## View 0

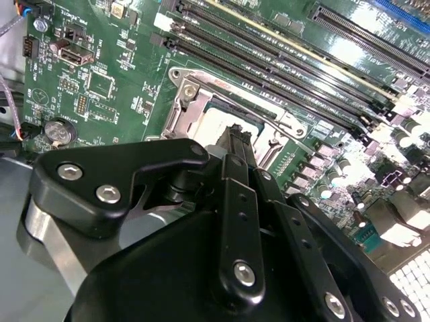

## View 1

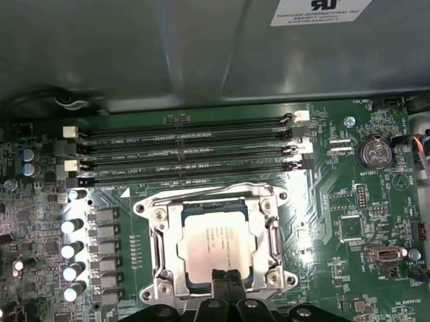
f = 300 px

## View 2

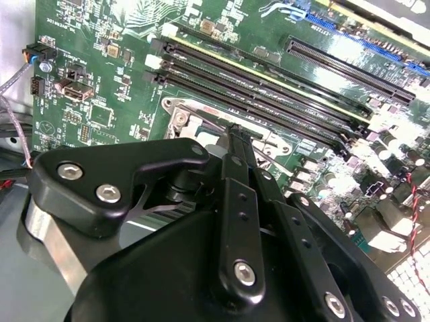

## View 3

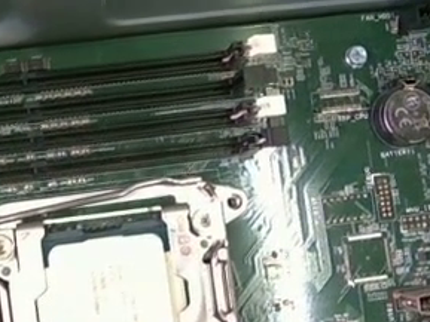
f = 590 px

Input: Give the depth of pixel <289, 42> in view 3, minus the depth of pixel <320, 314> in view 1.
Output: 12.0 centimetres
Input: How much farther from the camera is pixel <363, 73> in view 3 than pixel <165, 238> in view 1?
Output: 4.1 centimetres
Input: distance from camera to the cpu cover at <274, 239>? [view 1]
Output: around 19.2 centimetres
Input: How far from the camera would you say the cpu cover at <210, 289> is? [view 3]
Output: around 19.9 centimetres
